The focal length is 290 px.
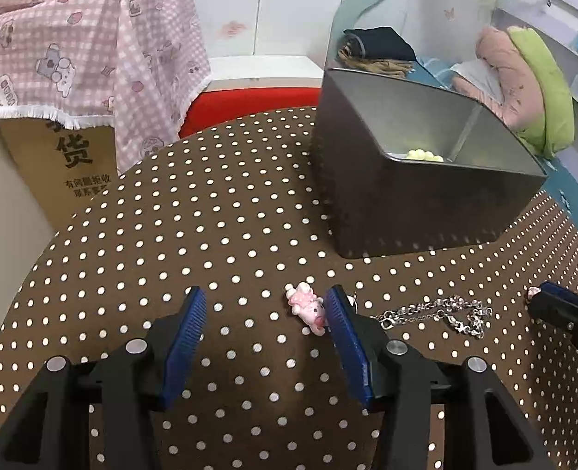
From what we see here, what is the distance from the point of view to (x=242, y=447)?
0.092 meters

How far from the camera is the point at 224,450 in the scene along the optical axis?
0.090 meters

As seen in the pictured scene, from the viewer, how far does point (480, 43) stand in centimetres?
98.5

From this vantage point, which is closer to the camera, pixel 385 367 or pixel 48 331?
pixel 385 367

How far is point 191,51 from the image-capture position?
2.848ft

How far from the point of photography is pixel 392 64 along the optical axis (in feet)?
3.516

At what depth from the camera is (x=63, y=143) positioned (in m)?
0.537

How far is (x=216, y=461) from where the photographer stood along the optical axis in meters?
0.087

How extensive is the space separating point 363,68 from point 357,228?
1.238m

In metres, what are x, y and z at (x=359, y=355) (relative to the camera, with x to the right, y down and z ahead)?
(0.021, 0.035, 0.076)

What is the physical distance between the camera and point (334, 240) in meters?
0.162

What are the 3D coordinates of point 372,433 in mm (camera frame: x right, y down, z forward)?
(39, 88, 101)

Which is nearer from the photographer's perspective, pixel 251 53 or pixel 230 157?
pixel 230 157

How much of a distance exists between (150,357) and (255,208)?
113 millimetres

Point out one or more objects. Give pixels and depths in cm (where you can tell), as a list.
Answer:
- dark metal box [413, 184]: 11.3 cm
- silver chain [437, 312]
- pink bear charm [307, 311]: 12.9 cm
- polka-dot table [219, 207]: 16.6 cm

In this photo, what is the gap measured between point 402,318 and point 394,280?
0.91 inches

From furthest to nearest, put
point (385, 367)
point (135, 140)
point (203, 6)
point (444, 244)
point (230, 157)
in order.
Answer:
point (203, 6) > point (135, 140) > point (230, 157) > point (444, 244) > point (385, 367)

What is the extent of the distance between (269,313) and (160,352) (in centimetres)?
6.4
